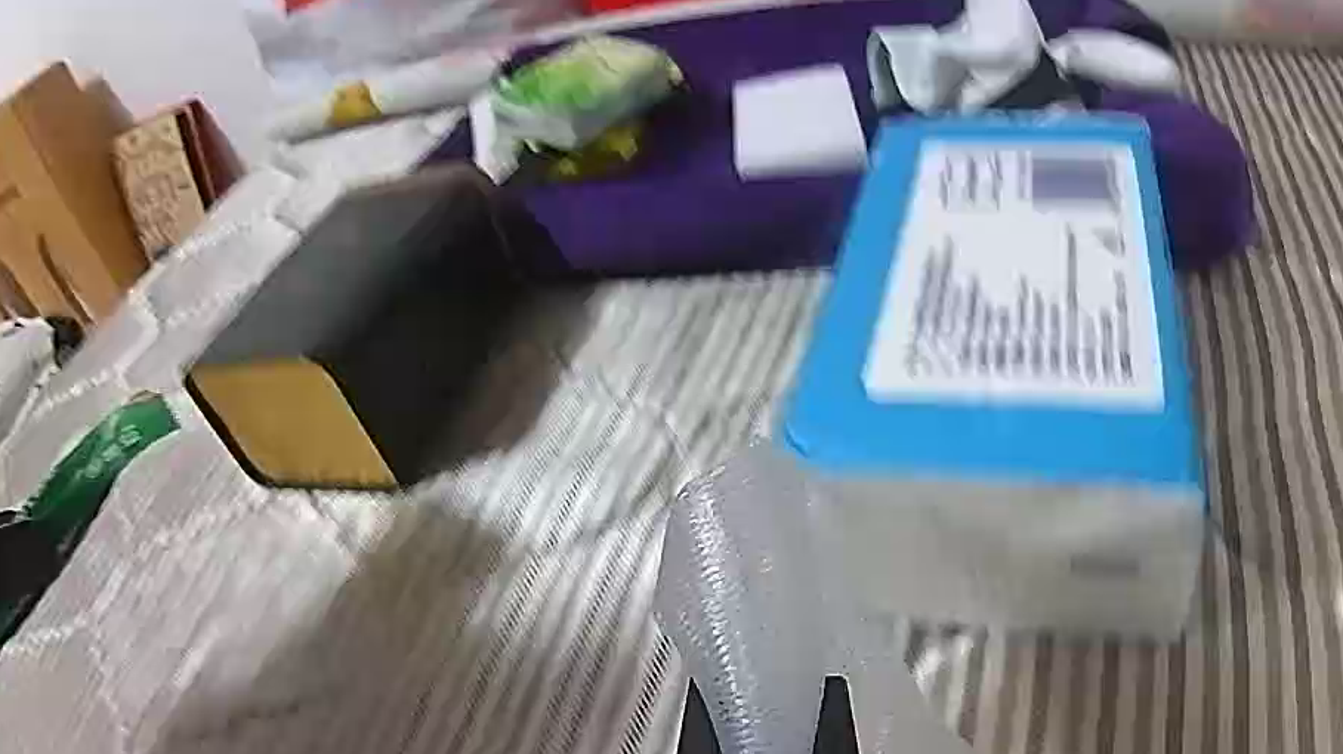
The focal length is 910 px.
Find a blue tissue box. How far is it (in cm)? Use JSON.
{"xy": [990, 429], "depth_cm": 17.8}
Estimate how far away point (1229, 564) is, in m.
0.211
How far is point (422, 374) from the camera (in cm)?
30.0
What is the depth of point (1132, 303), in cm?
19.5
